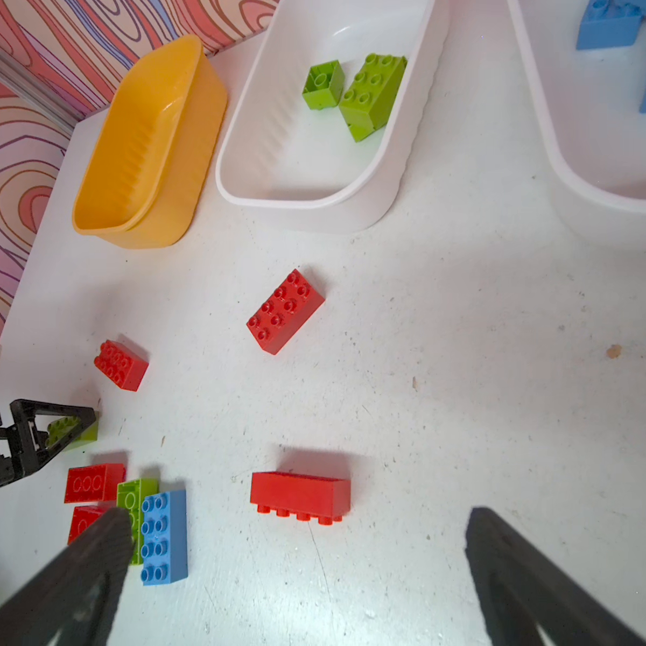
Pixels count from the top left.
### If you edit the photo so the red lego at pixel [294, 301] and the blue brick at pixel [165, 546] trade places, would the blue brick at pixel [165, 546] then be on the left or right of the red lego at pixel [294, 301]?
right

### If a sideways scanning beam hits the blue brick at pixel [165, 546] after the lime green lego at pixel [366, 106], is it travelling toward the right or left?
left

